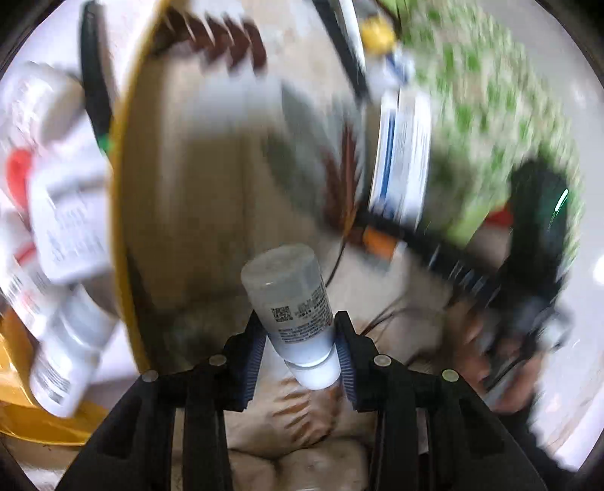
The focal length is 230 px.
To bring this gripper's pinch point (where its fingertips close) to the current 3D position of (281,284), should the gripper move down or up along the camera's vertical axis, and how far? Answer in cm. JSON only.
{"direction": "up", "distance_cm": 2.4}

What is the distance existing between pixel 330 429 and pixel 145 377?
21.9 centimetres

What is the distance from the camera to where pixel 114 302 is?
0.090 metres

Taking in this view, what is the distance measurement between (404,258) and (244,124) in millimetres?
197

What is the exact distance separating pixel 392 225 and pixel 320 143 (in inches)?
3.20

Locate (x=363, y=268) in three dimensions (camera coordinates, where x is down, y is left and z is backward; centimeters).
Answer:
(1.2, -5.4, -19.3)

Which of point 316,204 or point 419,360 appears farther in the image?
point 419,360

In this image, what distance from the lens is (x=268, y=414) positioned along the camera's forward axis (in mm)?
156

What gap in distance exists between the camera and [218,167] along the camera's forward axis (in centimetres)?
11.6

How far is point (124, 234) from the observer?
93 mm

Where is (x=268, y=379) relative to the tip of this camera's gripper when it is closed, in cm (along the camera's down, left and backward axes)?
(5.7, 2.3, -2.3)

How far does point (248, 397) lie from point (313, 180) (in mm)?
135

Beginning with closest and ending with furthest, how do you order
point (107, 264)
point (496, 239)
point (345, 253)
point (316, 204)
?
point (107, 264)
point (316, 204)
point (345, 253)
point (496, 239)

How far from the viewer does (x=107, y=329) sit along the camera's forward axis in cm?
8.6

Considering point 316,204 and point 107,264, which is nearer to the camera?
point 107,264

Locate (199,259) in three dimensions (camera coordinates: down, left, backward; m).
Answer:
(0.003, 0.055, -0.118)

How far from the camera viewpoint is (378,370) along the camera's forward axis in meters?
0.070

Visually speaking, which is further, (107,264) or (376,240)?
(376,240)

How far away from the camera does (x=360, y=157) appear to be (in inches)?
6.98

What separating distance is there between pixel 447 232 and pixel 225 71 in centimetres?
23.8

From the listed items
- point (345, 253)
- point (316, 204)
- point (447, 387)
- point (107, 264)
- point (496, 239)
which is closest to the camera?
point (447, 387)

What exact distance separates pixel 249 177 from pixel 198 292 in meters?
0.071

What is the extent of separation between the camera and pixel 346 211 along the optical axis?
175mm

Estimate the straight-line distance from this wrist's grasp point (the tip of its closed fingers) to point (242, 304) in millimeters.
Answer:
35

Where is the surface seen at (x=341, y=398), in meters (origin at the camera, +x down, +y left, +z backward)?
(0.149, -0.043, -0.206)

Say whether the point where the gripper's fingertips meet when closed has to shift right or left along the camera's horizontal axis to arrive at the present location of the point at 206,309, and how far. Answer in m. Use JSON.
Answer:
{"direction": "left", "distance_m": 0.053}

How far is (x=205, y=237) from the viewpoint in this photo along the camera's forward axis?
11.8 centimetres
